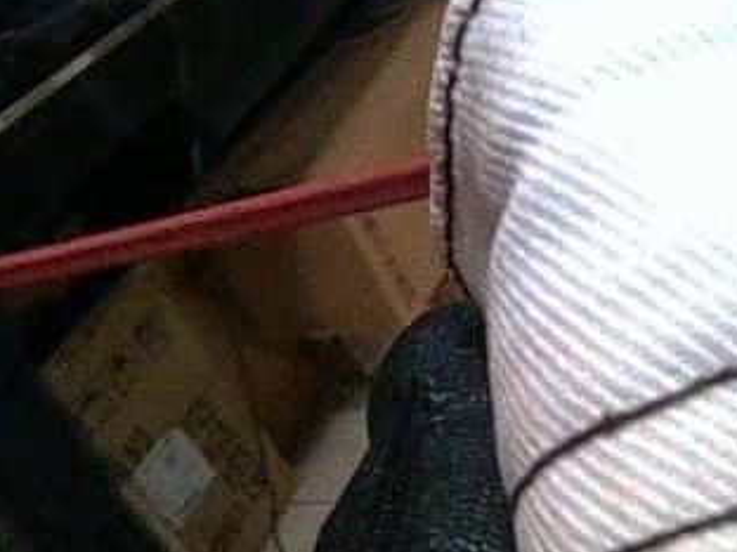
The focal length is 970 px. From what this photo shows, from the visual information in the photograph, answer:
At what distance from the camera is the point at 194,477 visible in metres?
1.170

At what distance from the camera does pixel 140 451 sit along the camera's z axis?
1.112 m

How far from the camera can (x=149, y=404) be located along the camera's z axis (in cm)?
113.7

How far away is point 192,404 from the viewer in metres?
1.187
